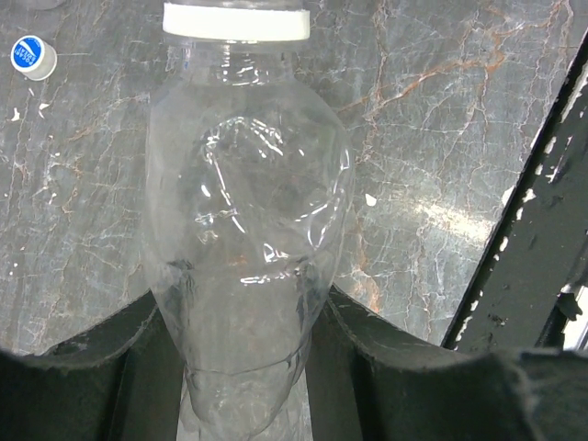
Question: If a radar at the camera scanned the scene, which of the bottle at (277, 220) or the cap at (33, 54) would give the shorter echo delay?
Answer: the bottle

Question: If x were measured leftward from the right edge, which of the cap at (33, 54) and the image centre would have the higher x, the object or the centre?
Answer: the object

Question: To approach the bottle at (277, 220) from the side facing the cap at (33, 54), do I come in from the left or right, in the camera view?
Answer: left

